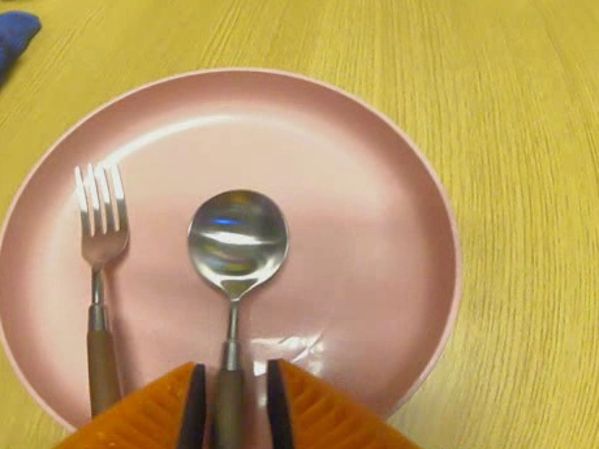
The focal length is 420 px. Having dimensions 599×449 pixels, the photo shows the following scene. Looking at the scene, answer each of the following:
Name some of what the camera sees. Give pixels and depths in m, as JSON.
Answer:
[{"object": "spoon", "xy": [237, 240], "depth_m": 0.184}, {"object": "fork", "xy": [100, 237], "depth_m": 0.184}, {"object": "round wooden table", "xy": [543, 107], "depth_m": 0.239}, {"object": "pink plate", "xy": [367, 146], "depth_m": 0.203}]

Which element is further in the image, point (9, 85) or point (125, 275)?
point (9, 85)

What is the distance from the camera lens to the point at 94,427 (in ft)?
0.302

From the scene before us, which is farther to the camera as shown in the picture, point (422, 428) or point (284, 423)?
point (422, 428)

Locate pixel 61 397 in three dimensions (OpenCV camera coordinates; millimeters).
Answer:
(-96, 87, 142)

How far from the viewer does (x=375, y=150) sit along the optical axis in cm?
20.1

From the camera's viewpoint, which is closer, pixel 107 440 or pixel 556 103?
pixel 107 440

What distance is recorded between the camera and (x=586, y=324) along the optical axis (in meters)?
0.178

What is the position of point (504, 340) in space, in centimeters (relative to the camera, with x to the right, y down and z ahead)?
(10.1, 6.5, 17.9)

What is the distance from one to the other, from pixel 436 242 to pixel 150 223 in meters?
0.134

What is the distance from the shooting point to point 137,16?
280 mm

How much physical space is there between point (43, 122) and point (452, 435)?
0.311 meters

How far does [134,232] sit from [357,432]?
0.148m

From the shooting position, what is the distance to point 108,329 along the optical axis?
0.160 meters

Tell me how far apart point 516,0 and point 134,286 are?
0.405 m

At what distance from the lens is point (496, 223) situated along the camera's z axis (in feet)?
0.675

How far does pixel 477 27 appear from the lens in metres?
0.275

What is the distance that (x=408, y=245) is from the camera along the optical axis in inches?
7.30
